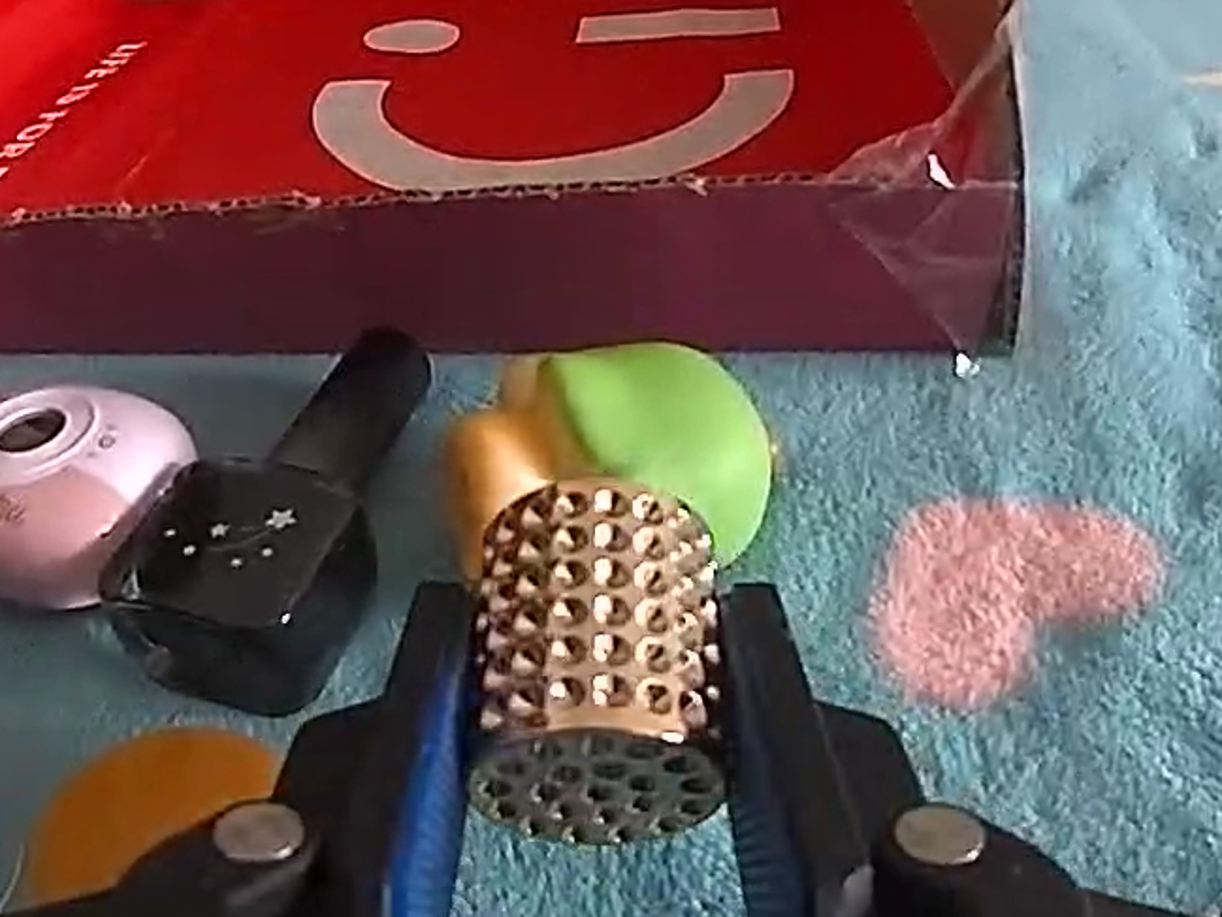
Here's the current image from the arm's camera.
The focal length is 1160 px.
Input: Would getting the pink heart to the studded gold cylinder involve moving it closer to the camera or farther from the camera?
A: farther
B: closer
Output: B
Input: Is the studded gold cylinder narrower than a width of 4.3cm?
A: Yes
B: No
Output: A
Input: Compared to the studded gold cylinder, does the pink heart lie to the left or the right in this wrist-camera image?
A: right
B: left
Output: A
